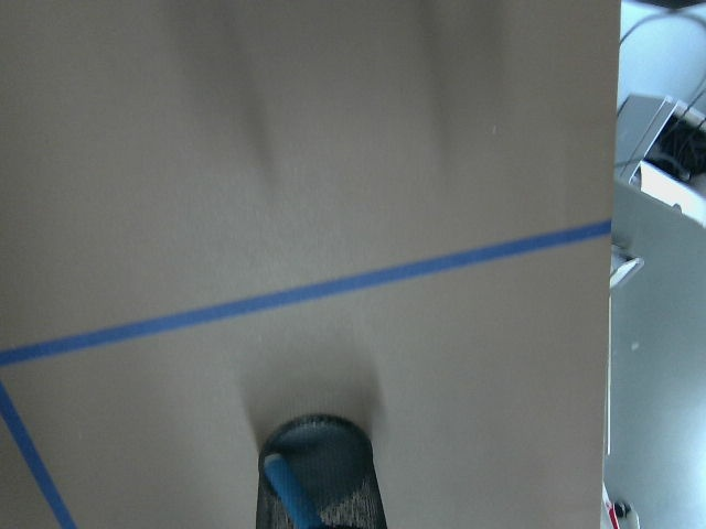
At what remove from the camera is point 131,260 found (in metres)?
0.300

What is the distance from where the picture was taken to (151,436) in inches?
13.58

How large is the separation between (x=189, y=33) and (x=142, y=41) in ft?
0.077

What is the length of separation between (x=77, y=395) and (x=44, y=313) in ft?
0.196

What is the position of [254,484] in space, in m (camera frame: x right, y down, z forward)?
(-0.071, 0.160, 0.367)

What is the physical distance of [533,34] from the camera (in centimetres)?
28.0

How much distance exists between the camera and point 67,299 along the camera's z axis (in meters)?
0.303

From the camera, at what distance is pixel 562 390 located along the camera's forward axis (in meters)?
0.372

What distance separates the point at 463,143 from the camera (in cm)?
29.8

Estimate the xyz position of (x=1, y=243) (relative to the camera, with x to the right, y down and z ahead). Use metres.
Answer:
(-0.199, -0.011, 0.287)

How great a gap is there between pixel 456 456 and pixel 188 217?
0.851 ft

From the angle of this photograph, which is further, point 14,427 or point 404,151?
point 14,427

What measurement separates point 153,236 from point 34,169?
0.070 meters

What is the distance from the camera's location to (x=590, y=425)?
38.7 cm

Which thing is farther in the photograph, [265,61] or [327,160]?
[327,160]

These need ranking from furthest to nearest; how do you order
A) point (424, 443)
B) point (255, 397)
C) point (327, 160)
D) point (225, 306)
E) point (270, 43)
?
point (424, 443) → point (255, 397) → point (225, 306) → point (327, 160) → point (270, 43)

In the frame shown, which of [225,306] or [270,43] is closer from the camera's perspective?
[270,43]

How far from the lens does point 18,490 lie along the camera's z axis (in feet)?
1.139

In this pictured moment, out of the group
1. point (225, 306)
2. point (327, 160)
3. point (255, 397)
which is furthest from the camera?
point (255, 397)

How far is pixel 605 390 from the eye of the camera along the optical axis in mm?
377

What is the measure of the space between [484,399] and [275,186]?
21.3cm

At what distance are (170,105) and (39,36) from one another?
6.9cm

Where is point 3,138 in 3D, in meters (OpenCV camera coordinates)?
(-0.184, -0.066, 0.267)
